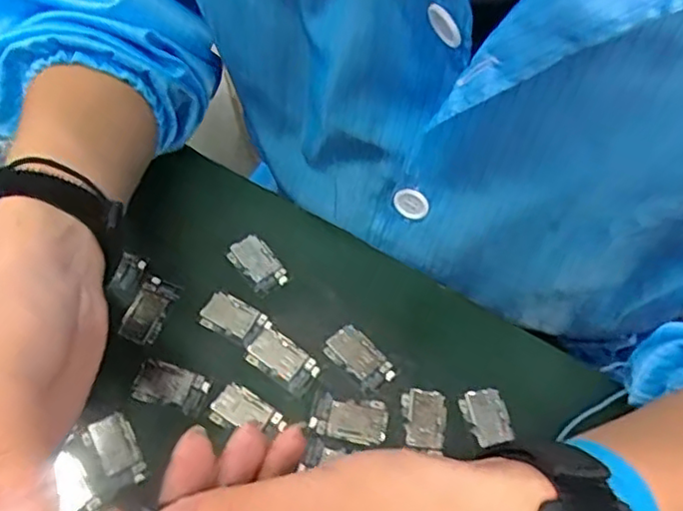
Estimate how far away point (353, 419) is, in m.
0.32
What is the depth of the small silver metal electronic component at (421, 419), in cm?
32.2
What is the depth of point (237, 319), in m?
0.35
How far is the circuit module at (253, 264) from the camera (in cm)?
36.7
